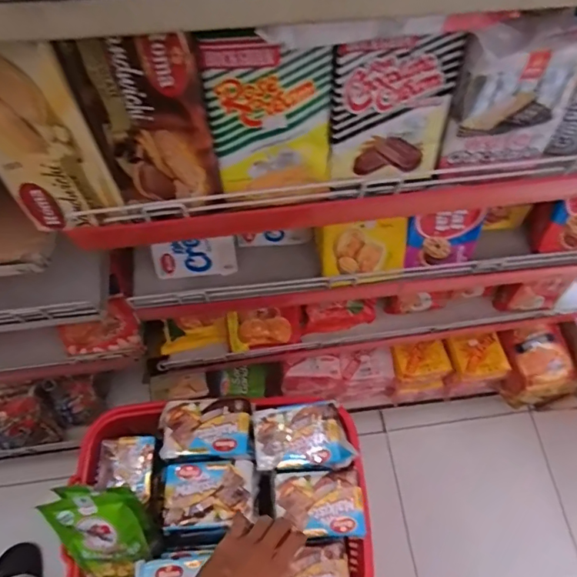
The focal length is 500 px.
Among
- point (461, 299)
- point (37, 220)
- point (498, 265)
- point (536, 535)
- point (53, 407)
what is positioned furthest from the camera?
point (536, 535)

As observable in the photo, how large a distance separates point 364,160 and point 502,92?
137mm

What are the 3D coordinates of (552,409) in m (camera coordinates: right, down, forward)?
(0.698, 0.320, 1.313)

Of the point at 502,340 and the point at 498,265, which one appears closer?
the point at 498,265

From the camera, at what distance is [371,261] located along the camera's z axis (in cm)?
74.9

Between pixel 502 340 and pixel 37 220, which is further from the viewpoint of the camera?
pixel 502 340

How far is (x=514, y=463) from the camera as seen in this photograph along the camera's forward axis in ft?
4.389

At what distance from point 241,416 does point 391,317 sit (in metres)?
0.432

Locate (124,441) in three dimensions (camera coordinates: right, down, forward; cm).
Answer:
(-24.0, 22.5, 72.8)

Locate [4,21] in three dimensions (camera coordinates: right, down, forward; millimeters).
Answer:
(-186, -175, 326)

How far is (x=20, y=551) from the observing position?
3.767ft

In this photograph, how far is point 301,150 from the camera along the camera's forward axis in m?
0.489

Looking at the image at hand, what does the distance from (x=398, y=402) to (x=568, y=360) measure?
38.6cm

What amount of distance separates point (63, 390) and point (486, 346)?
0.962 m

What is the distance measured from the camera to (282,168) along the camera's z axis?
50.0 cm

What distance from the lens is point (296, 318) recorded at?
0.951 meters

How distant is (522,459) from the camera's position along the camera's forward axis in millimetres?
1330

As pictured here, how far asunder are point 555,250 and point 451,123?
0.390 metres

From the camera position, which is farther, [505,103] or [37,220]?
[37,220]

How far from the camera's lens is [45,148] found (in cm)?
44.2

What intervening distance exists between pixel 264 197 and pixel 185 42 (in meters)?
0.171

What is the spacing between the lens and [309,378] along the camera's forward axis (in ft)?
3.454

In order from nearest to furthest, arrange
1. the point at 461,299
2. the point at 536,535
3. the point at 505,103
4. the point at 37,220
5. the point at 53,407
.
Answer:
the point at 505,103
the point at 37,220
the point at 461,299
the point at 53,407
the point at 536,535
